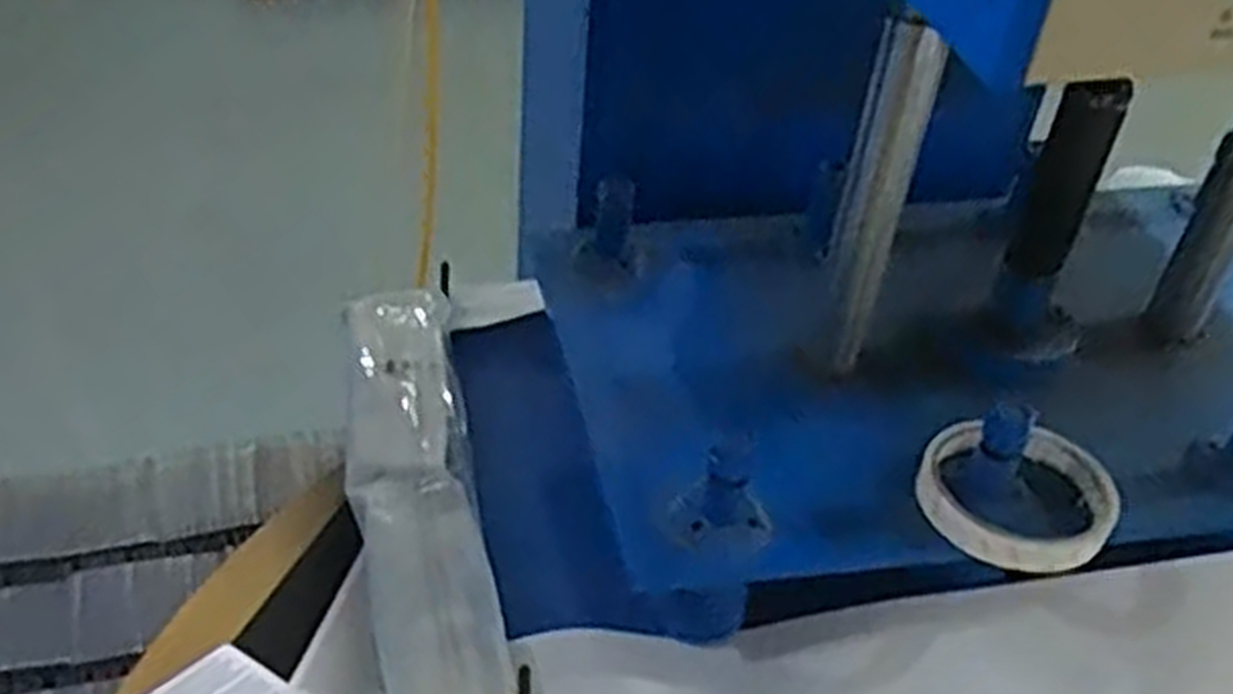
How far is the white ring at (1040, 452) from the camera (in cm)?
57.8
